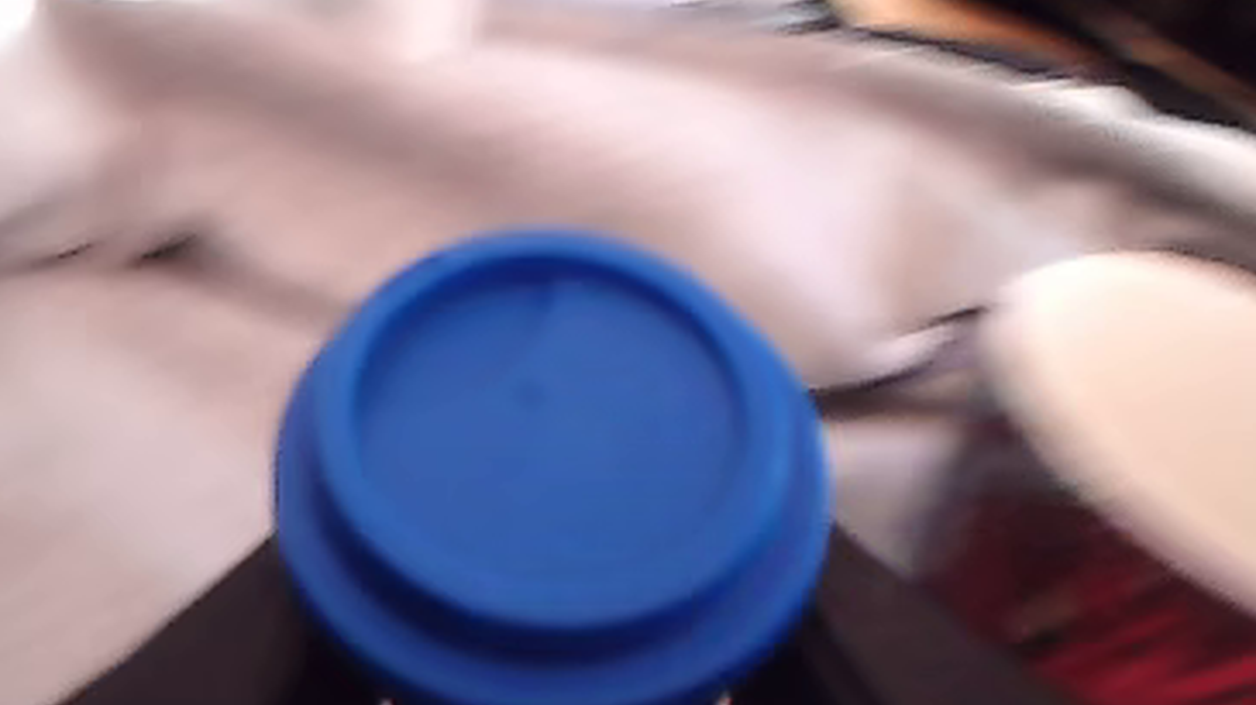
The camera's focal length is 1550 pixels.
Input: Please tell me the depth of the blue coffee capsule @ (555, 455) as seen from the camera. Use centimetres. Roughly is fine.
Output: Approx. 9 centimeters.
Input: What would you say the width of the blue coffee capsule @ (555, 455) is (centimetres)? Roughly is fine.
Output: Approx. 3 centimeters.
